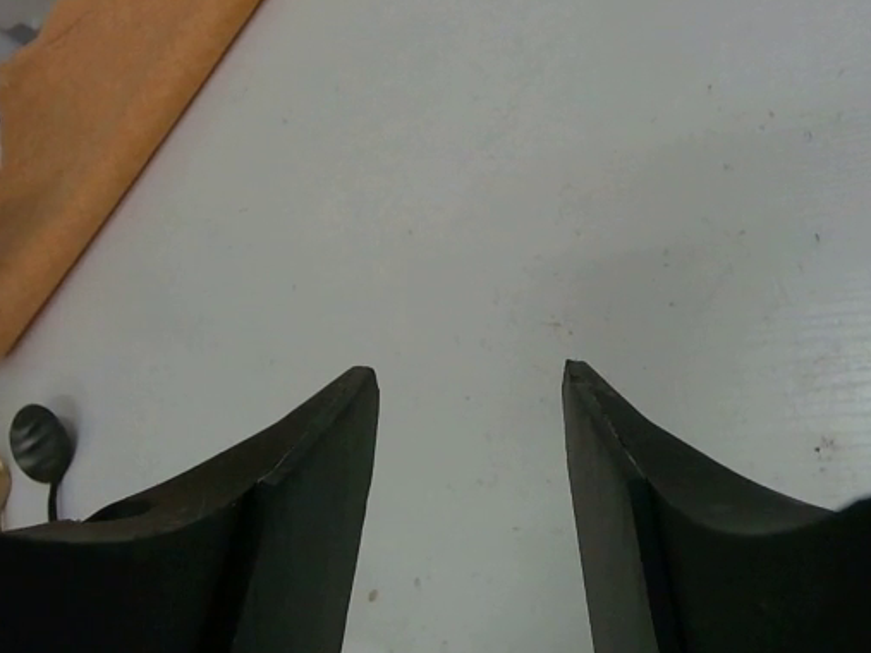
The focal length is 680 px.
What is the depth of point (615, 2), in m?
0.34
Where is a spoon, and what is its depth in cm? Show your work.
Position in the image: (40, 442)
Opposite edges: (25, 472), (73, 444)
Span in pixels = sqrt((73 - 25)^2 + (472 - 444)^2) = 56 px
True span ≈ 3.5 cm
Distance from the camera = focal length * true span / span in pixels = 680 * 3.5 / 56 = 42.5 cm
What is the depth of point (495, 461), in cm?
29.3
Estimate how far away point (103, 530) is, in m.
0.06
